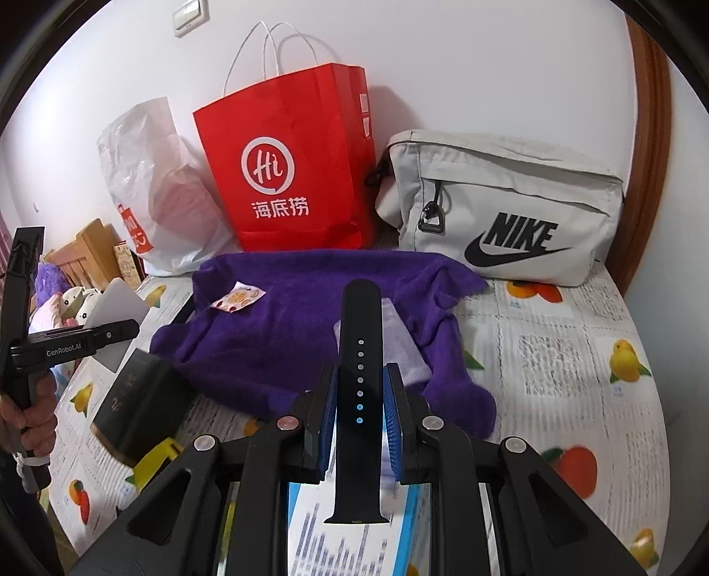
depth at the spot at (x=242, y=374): 0.26 metres
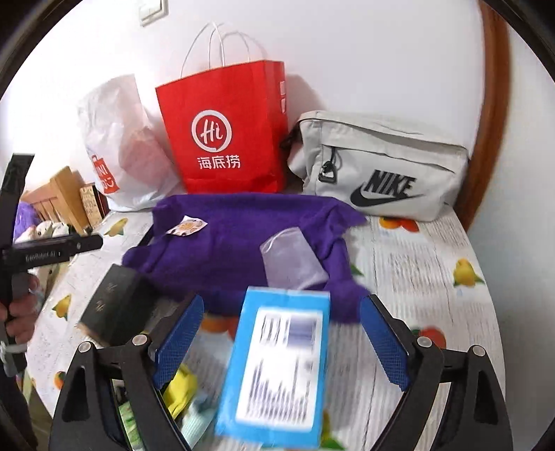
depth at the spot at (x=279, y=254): 0.31 metres
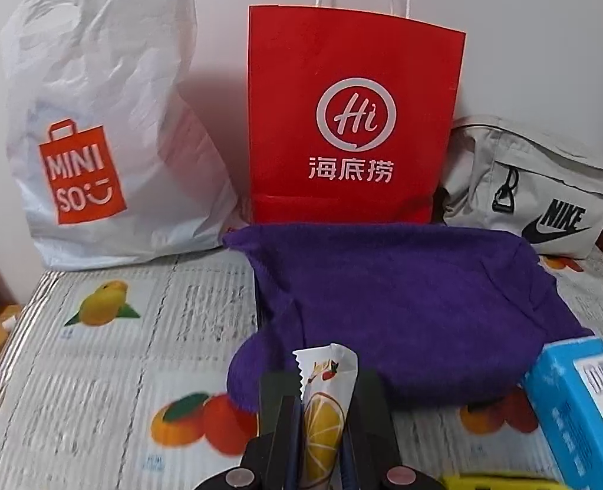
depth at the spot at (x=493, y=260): 0.41 metres
